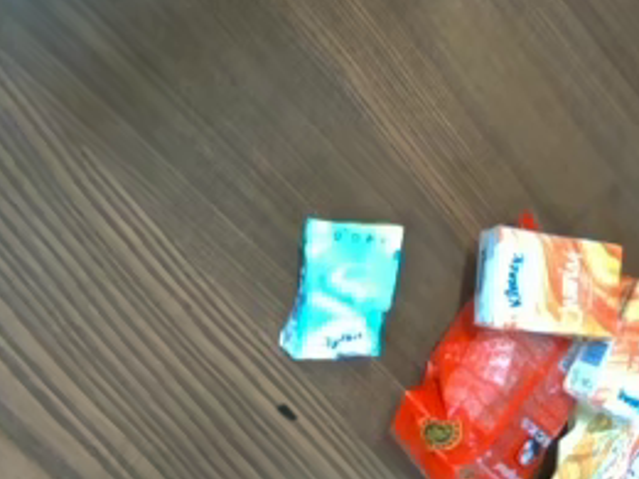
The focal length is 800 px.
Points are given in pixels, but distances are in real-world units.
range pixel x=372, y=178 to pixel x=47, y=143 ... 16.6 centimetres
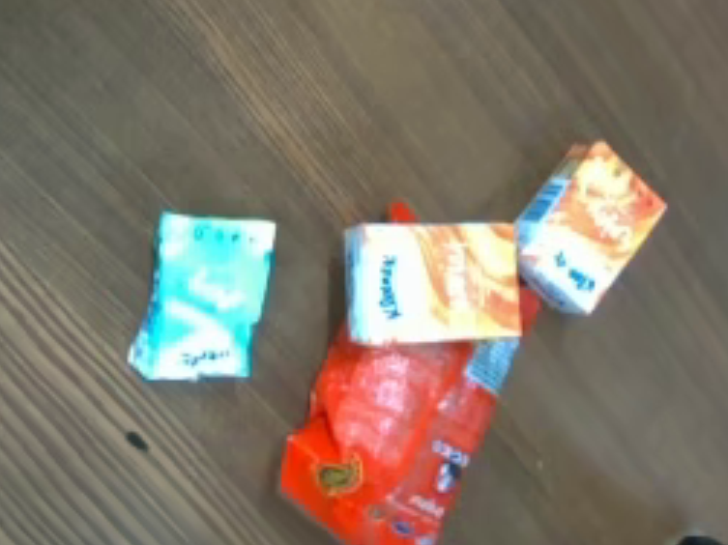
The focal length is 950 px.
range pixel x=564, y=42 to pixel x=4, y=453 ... 34.6 centimetres
